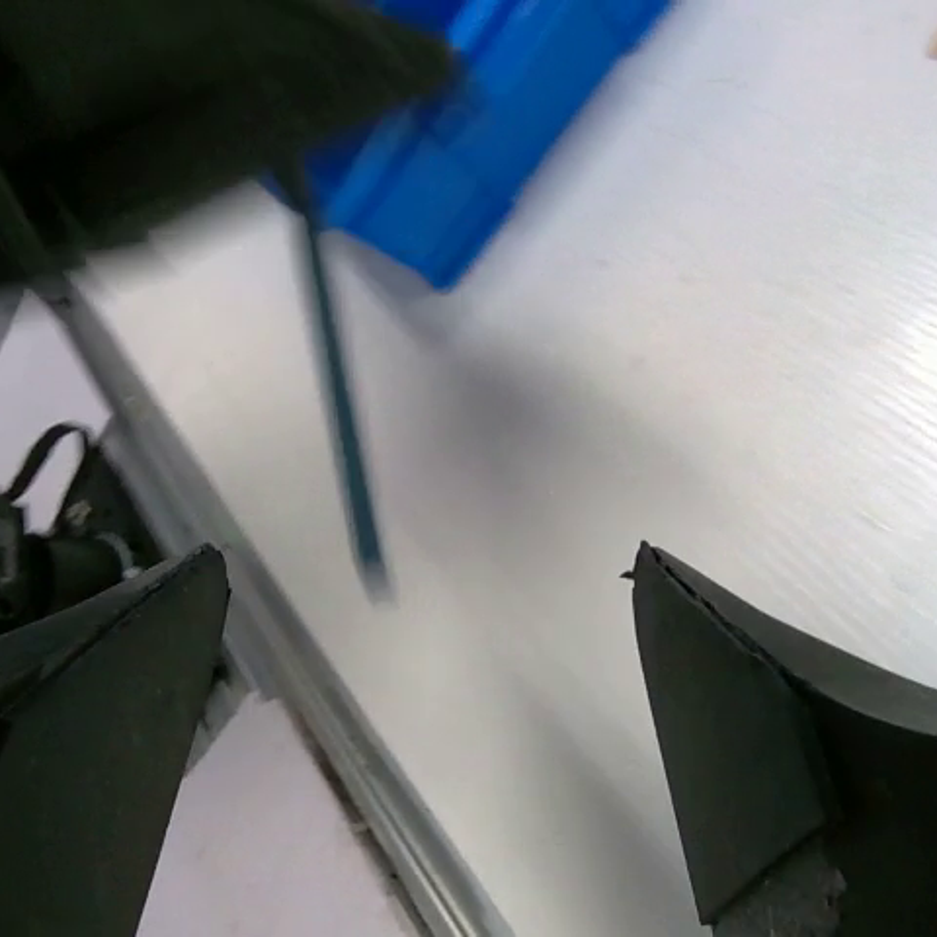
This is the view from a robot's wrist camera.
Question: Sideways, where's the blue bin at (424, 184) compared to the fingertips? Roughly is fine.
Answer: 0.01 m to the left

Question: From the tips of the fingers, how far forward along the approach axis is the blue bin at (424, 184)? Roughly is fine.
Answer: Approx. 0.21 m

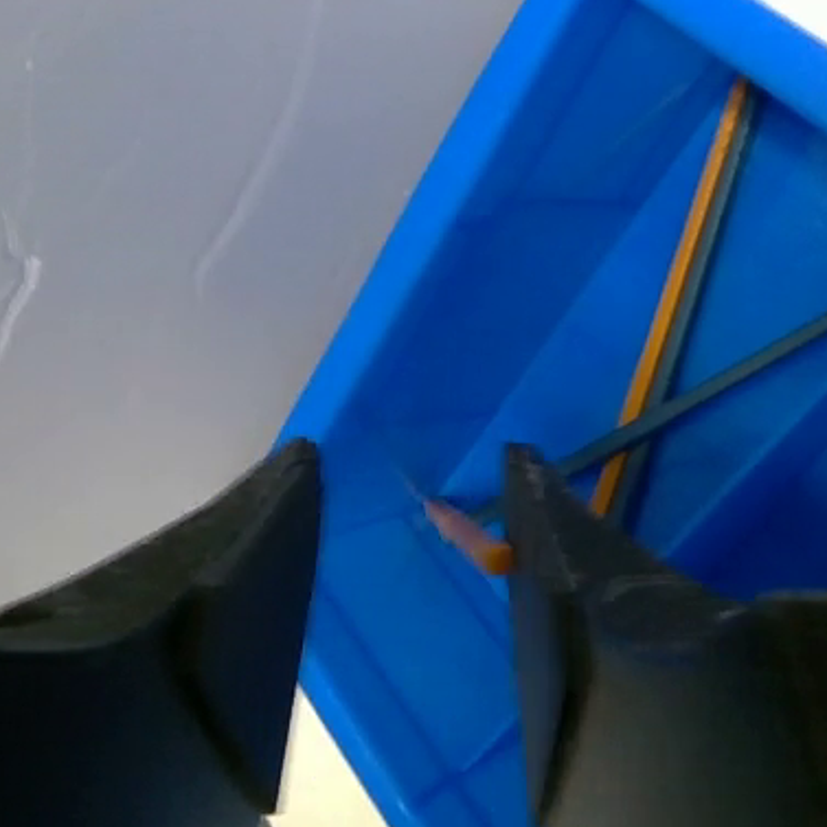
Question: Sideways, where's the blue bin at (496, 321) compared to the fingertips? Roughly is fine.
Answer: 0.02 m to the right

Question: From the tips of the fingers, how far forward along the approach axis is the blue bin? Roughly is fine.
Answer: Approx. 0.09 m

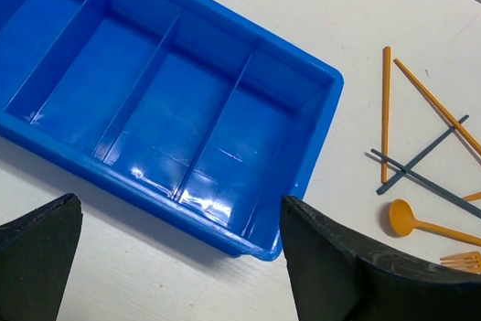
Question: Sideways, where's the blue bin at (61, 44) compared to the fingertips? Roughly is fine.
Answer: 0.12 m to the left

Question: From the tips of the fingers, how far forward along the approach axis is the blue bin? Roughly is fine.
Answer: Approx. 0.22 m

